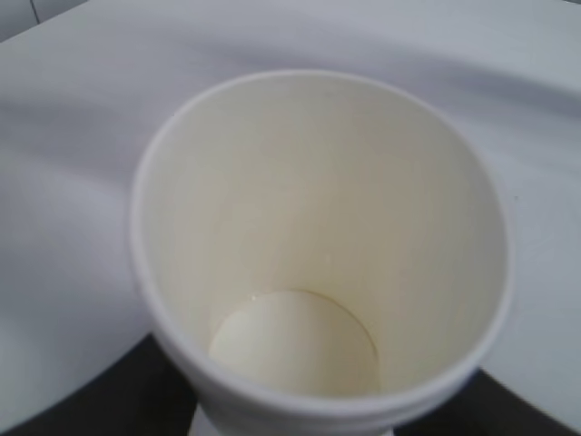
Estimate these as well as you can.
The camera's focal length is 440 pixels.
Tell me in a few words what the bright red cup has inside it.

The cup is off-white, and looks empty.

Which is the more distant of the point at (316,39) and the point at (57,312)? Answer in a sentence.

The point at (316,39) sits farther back.

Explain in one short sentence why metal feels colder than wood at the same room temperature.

Metal conducts heat away from your skin faster than wood does.

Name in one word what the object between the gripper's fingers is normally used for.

Drinking

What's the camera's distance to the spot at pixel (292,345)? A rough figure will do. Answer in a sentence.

The camera is 0.14 m from the spot at pixel (292,345).

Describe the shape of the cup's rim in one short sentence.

The rim is round.

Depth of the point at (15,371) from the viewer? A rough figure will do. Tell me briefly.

Roughly 0.18 m.

